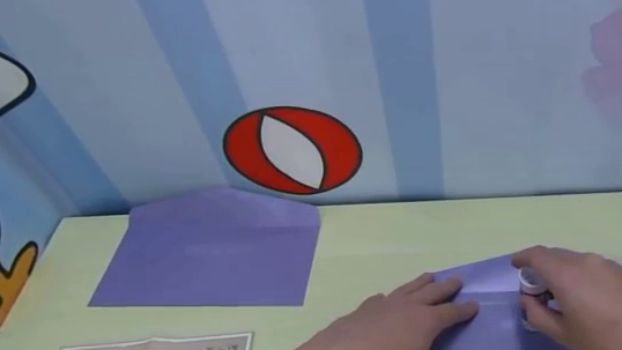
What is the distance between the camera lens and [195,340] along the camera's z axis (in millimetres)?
603

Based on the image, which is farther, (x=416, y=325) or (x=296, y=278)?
(x=296, y=278)

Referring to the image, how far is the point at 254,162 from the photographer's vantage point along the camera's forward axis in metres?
0.668

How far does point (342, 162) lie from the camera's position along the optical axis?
0.656m

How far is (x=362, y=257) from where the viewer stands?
2.096 feet

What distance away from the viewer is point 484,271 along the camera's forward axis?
597mm

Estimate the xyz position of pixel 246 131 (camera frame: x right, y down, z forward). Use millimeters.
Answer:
(-62, -49, 636)

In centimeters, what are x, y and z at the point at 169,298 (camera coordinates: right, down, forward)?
(-13.7, 13.7, 64.5)

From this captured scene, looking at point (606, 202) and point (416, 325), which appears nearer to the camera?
point (416, 325)

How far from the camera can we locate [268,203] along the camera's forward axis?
68.5cm

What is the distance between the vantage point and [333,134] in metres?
0.625

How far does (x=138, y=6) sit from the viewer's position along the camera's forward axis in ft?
1.734

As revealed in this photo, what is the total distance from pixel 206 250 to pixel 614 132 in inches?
17.56

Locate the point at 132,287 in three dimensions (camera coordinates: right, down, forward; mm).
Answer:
(-173, 125, 655)

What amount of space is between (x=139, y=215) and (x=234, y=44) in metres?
0.268

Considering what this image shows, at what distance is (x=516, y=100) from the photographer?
55.3 cm

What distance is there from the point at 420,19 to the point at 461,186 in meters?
0.241

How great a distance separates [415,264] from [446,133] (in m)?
0.156

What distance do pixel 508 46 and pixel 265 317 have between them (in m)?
0.367

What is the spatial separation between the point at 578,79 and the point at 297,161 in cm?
30.5
